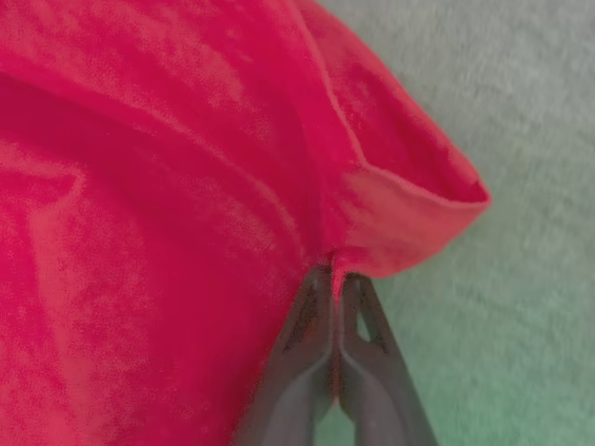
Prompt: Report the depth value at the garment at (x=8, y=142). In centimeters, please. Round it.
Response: Maybe 11 cm.

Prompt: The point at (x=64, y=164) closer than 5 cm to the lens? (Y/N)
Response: N

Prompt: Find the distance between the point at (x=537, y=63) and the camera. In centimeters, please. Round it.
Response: Roughly 11 cm.

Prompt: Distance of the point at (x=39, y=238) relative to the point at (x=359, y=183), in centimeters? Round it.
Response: It's about 7 cm.

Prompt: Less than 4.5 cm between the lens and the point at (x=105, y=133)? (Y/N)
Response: N

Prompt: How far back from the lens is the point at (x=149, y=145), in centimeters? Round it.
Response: That's 11 cm.

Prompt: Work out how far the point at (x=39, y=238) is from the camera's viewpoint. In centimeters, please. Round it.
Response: Maybe 11 cm.

